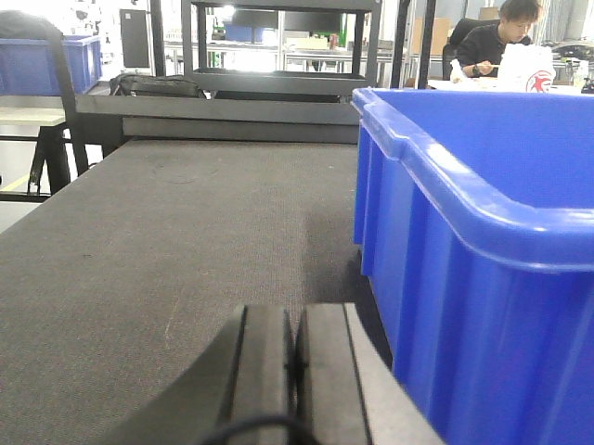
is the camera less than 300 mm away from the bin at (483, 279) yes
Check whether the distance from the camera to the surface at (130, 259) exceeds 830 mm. no
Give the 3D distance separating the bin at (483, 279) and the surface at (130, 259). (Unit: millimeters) 385 mm
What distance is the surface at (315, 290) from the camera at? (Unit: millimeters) 433 mm
